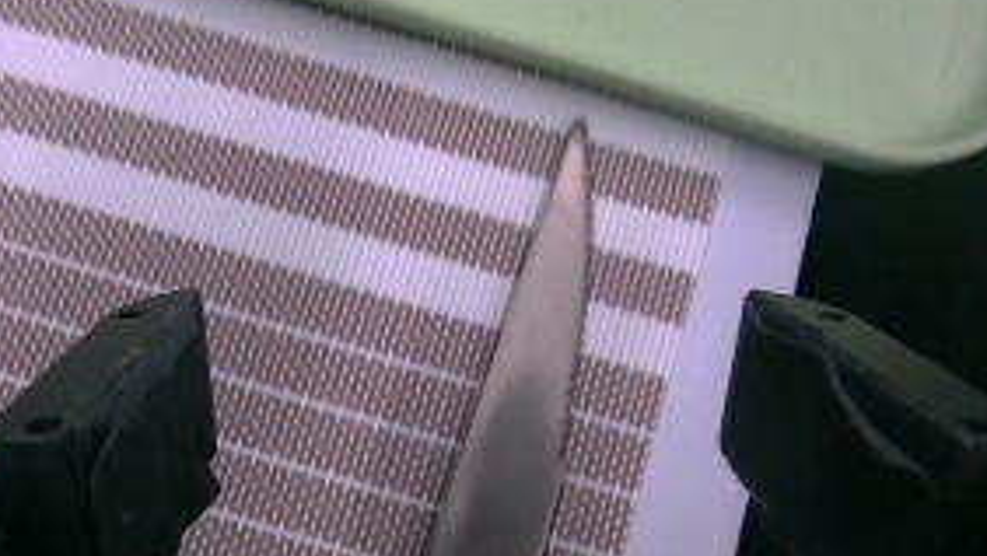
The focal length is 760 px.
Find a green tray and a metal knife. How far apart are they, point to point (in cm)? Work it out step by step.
Green tray: at (652, 29), depth ≈ 16.4 cm
Metal knife: at (509, 456), depth ≈ 15.0 cm
Gap across the image ≈ 9.6 cm
Depth gap = 16.4 - 15.0 = 1.4 cm
Total distance = √(gap across the image² + depth gap²) = √(9.6² + 1.4²) = 9.7 cm
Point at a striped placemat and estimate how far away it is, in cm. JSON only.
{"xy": [201, 211], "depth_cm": 15.8}
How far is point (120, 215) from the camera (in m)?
0.16
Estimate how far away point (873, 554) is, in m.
0.08
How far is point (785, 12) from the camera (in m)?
0.17
